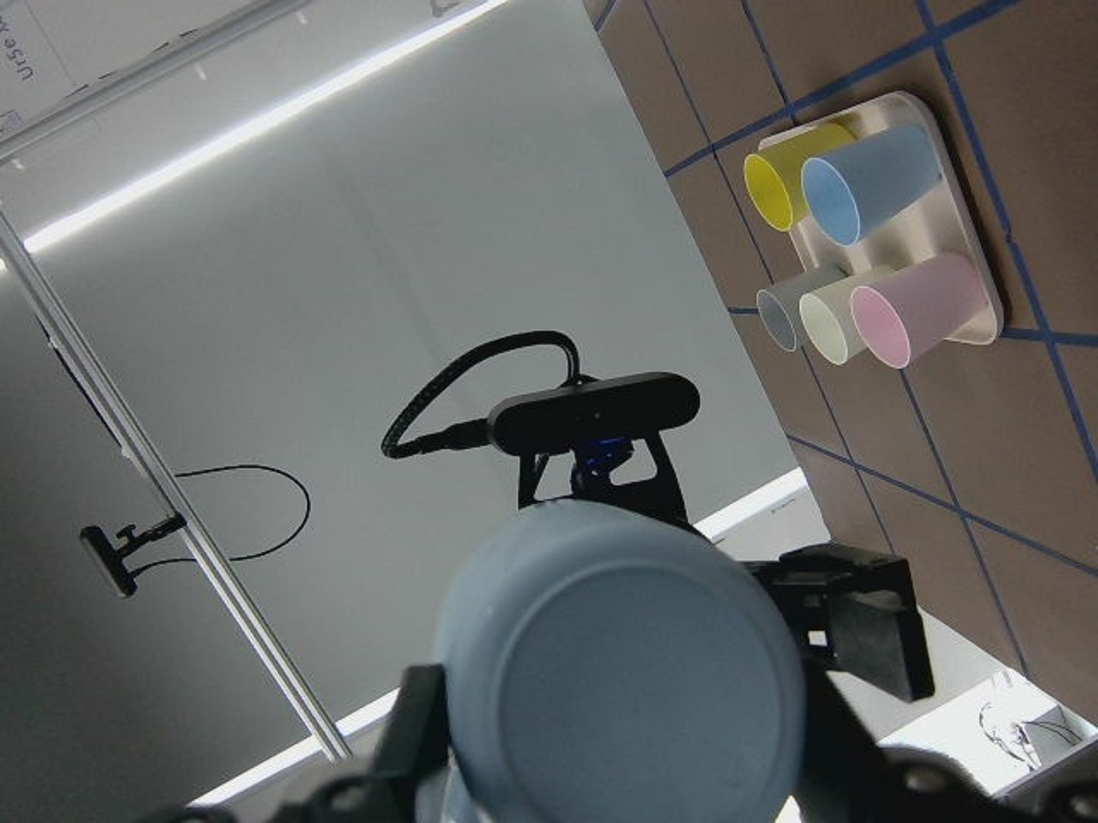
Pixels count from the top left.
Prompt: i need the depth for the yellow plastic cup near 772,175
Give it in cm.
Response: 70.3 centimeters

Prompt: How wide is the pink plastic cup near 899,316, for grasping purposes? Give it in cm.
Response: 6.5 centimeters

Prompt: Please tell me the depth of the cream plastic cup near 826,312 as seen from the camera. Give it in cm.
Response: 74.3 centimeters

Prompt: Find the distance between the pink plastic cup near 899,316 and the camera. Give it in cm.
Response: 61.2 centimeters

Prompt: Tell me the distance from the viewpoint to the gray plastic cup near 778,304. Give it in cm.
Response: 87.2 centimeters

